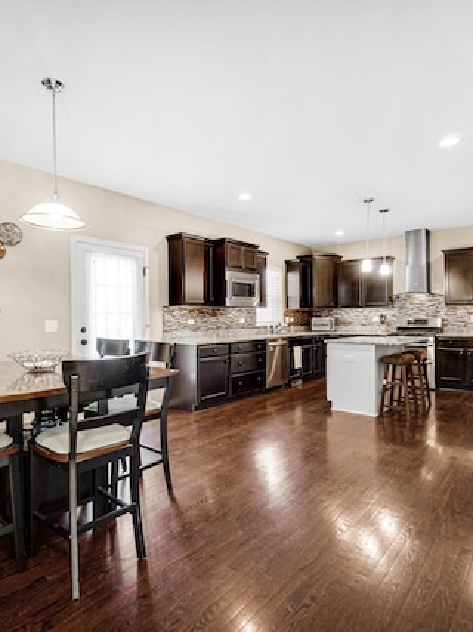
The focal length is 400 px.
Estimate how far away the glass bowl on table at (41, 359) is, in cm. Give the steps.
Endpoints: (8, 356), (65, 356)
Real size: about 36.2 cm
Apparent size = 65 - 8 = 57 px
Distance = focal length * real size / apparent size = 400 * 36.2 / 57 = 254.0 cm
